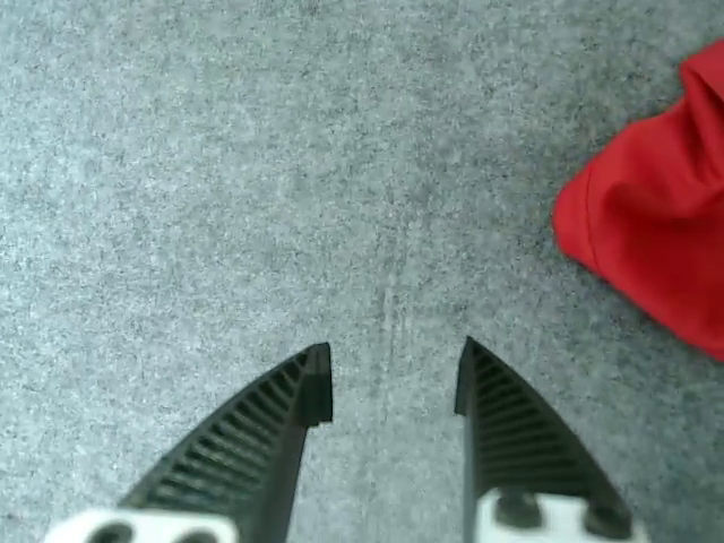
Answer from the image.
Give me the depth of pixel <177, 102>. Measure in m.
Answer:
about 0.301 m
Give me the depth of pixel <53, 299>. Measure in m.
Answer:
about 0.311 m
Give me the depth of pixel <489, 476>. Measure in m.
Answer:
about 0.085 m
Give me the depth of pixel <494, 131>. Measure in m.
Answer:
about 0.271 m
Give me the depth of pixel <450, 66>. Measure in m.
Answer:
about 0.276 m
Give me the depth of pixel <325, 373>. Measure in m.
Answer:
about 0.121 m
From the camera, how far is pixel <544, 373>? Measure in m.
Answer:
about 0.264 m
